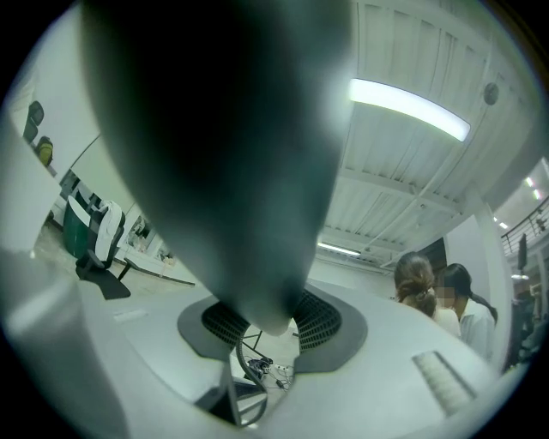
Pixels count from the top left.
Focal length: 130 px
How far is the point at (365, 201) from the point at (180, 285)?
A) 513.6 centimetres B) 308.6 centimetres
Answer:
A) 513.6 centimetres
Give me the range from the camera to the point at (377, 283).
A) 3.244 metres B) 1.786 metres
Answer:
A) 3.244 metres
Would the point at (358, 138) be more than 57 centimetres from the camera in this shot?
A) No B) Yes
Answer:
B) Yes
